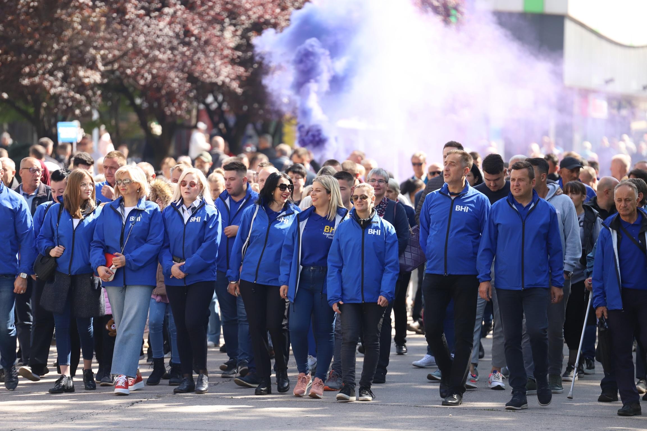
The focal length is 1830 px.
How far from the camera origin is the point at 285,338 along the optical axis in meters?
16.8

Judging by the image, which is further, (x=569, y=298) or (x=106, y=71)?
(x=106, y=71)

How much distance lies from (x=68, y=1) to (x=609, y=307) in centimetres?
2233

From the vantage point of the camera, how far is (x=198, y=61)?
45.2 meters

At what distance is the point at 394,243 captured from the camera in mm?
15937

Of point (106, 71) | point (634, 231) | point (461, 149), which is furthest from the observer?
point (106, 71)

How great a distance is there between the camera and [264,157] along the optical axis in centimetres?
2553

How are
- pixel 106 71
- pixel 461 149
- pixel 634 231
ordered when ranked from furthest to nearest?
pixel 106 71
pixel 461 149
pixel 634 231

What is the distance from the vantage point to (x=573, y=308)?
1870 centimetres

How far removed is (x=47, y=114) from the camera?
1908 inches

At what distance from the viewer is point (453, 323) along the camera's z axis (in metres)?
17.3

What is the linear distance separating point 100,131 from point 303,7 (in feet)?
59.9

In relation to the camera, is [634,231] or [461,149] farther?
[461,149]

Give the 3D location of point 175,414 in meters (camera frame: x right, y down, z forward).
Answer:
(-1.18, 1.58, 14.58)

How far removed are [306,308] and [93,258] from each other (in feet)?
6.45

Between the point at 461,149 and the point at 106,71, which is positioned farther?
the point at 106,71

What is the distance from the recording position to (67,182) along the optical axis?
17156 mm

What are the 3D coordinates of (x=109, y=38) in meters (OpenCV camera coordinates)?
(-4.60, -3.82, 39.37)

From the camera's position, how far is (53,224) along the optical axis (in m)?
17.0

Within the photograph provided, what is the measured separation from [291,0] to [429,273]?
1406 inches

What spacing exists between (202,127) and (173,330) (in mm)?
45442

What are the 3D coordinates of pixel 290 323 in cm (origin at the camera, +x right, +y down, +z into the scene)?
(-29, 97, 1636)

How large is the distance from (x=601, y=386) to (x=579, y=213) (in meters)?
3.10
